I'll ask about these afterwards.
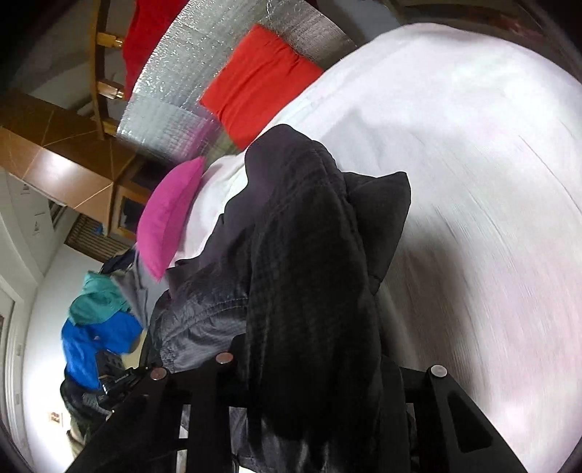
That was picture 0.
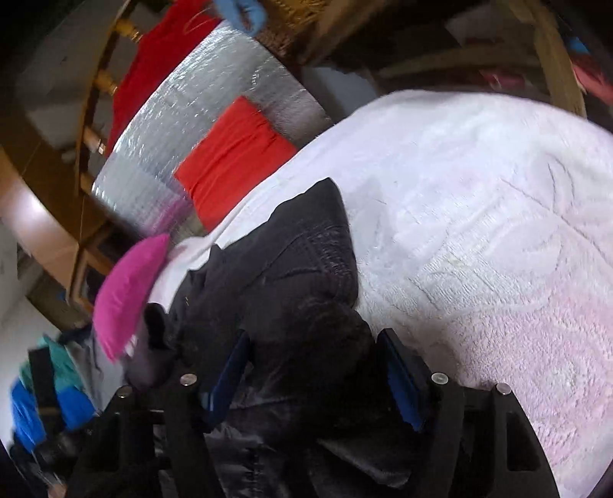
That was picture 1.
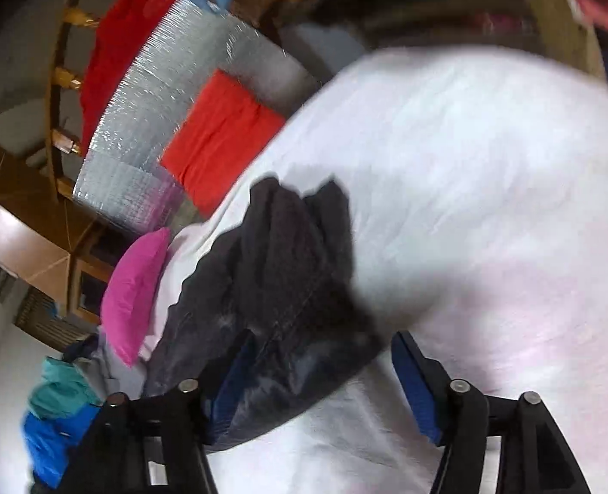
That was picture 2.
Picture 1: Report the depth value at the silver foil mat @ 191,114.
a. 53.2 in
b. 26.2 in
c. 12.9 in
b.

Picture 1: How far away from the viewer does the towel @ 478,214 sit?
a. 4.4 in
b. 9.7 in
a.

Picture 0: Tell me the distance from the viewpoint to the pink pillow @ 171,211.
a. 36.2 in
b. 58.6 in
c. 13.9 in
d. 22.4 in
d.

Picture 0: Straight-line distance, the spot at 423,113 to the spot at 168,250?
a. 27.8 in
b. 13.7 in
a.

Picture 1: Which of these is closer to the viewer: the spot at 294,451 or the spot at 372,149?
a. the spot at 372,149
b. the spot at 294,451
b.

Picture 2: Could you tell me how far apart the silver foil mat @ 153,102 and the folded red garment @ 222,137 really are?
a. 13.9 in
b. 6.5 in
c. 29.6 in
a.

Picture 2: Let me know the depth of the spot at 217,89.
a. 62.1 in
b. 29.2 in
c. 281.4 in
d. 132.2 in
b.

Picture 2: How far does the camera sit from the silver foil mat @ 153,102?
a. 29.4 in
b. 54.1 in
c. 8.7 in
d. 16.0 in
a.

